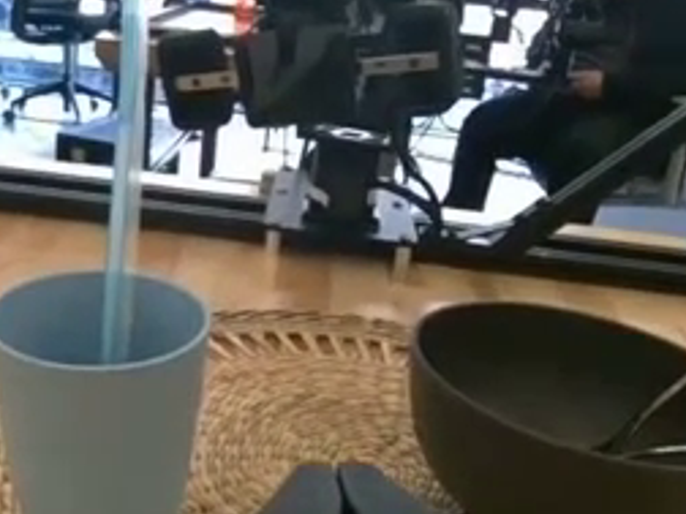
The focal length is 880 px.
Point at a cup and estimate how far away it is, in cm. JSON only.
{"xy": [99, 422], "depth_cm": 29.0}
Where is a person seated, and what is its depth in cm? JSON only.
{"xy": [559, 126], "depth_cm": 246.5}
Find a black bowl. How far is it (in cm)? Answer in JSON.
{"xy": [534, 376], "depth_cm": 43.5}
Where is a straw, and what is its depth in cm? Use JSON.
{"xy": [134, 31], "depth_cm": 34.2}
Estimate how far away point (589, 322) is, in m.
0.434
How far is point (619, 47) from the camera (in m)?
2.306
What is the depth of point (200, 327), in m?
0.319
